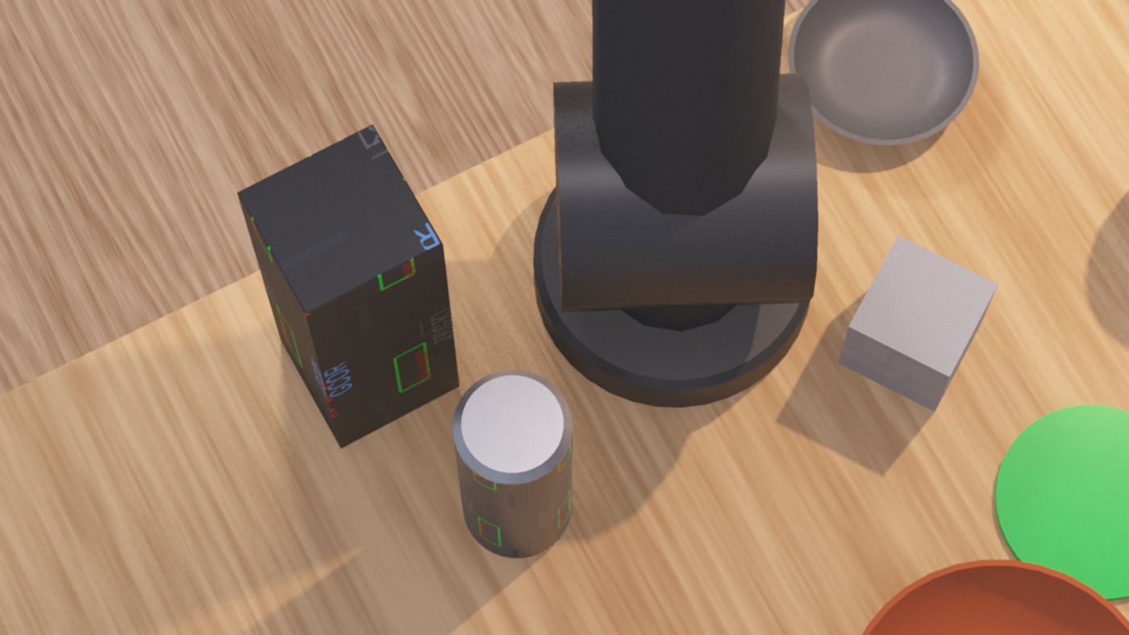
[INFO] the cube located at [916, 323] measured width: 0.2 ft.
[INFO] further back: the bowl located at [885, 66] or the box located at [355, 284]: The bowl.
[INFO] distance the bowl located at [885, 66] to the box located at [355, 284]: 1.2 ft.
